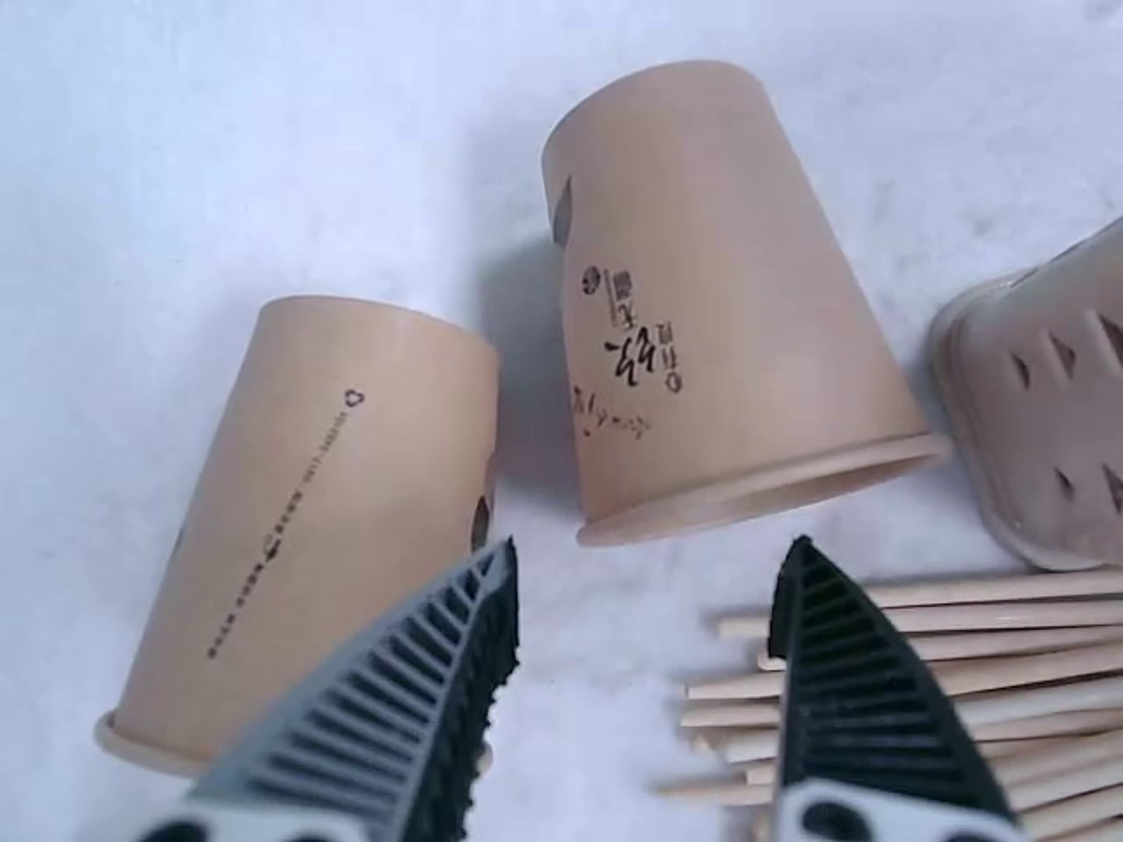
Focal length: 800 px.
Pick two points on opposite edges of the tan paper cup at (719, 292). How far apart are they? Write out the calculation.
Physical size ~ 9.7 cm
Endpoints: (670, 66), (768, 511)
Size in pixels = sqrt((768 - 670)**2 + (511 - 66)**2) = 456 px
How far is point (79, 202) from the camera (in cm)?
20.6
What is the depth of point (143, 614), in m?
0.199
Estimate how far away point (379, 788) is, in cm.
8.4
